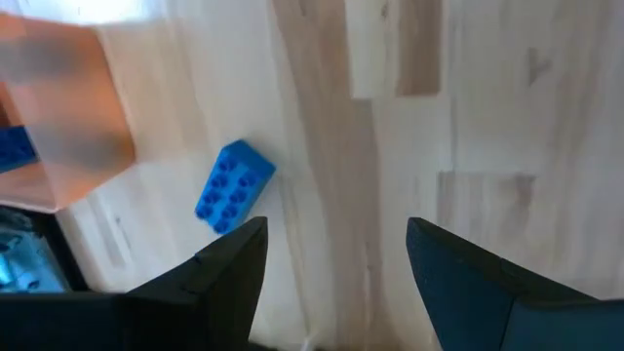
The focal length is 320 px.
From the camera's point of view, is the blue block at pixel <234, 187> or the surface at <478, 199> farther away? the blue block at pixel <234, 187>
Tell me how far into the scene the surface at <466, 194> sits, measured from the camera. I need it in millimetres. approximately 176 millimetres
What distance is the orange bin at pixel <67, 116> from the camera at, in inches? approximately 8.2 inches
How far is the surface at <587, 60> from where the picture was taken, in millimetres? approximately 132 millimetres
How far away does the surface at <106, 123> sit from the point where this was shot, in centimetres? approximately 23.6 centimetres
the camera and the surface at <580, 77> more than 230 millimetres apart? no
